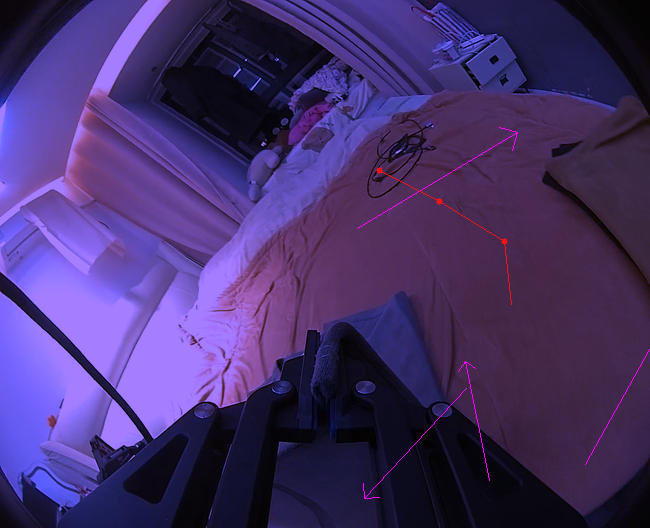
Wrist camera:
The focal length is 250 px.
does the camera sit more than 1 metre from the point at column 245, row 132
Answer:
Yes
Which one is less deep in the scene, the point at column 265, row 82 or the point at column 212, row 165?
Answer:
point at column 212, row 165
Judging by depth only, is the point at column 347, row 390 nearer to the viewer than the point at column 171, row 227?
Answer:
Yes
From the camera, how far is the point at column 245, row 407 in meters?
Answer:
0.06
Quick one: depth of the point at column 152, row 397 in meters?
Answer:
0.89
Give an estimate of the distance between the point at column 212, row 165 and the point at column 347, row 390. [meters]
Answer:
1.57
